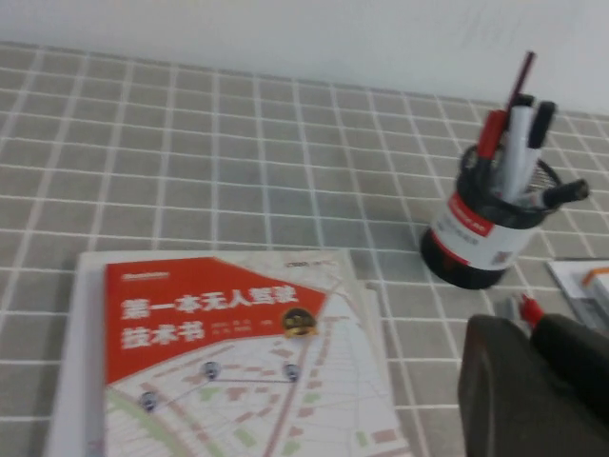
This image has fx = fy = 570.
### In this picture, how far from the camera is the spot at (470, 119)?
~73.1cm

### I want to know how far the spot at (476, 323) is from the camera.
~11.0cm

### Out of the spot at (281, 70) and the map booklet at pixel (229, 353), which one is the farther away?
The spot at (281, 70)

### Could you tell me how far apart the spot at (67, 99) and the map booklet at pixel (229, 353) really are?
~36.2cm

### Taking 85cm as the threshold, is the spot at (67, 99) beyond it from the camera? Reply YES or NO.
NO

